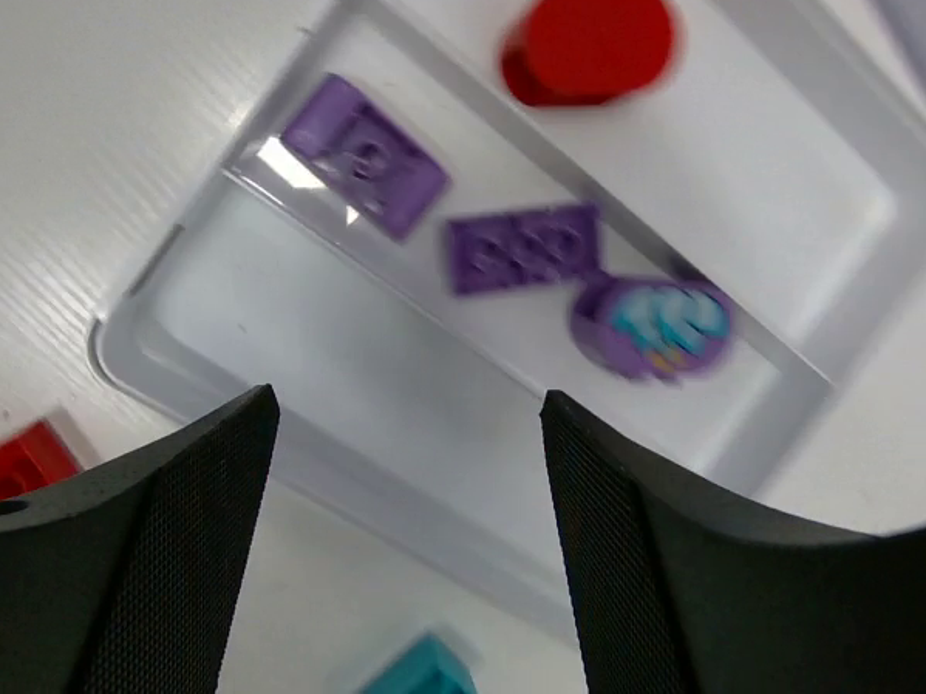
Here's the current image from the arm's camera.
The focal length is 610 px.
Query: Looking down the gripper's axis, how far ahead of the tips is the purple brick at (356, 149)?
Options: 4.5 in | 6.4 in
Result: 4.5 in
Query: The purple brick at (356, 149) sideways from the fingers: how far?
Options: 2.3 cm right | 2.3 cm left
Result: 2.3 cm left
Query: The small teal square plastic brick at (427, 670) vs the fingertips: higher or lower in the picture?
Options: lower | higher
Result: lower
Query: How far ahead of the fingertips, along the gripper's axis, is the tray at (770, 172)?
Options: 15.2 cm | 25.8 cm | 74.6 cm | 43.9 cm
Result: 15.2 cm
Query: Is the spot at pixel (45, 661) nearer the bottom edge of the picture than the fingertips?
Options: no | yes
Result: yes
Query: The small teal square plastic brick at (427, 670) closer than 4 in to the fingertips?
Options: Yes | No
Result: No
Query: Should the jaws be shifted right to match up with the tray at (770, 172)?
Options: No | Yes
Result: Yes
